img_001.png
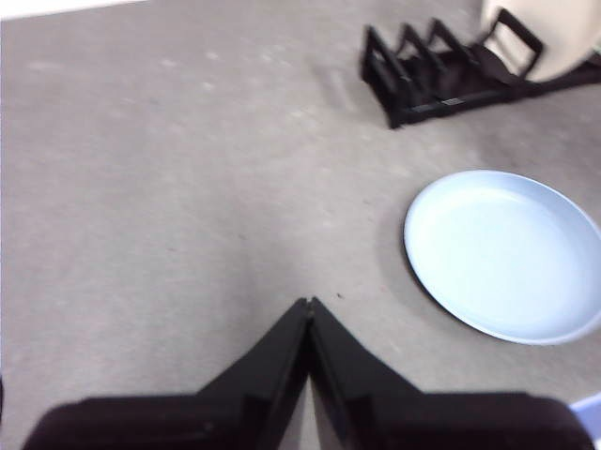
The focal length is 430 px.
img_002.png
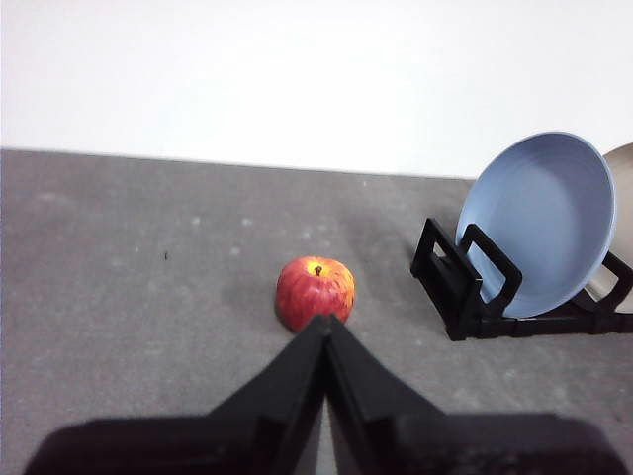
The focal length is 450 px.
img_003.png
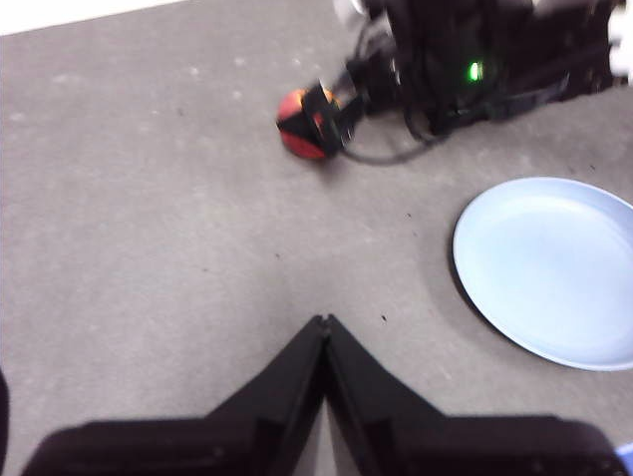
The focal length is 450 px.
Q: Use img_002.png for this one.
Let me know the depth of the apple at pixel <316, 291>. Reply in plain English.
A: Depth: 39.8 centimetres.
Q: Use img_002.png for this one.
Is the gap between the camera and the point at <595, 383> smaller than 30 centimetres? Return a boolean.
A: False
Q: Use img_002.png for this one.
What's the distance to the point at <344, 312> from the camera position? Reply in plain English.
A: Looks like 41.4 centimetres.
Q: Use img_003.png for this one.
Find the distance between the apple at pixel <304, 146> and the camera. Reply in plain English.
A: It's roughly 50.2 centimetres from the lens.
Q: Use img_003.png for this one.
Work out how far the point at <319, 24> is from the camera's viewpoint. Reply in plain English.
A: I'd say 69.0 centimetres.
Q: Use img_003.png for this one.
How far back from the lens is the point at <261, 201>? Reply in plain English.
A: Approximately 49.4 centimetres.
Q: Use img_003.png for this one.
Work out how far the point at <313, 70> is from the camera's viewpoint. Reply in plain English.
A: Depth: 62.6 centimetres.
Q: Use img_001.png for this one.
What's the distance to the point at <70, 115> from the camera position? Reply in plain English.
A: The point at <70, 115> sits about 55.8 centimetres away.
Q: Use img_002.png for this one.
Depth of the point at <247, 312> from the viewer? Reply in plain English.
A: Depth: 44.6 centimetres.
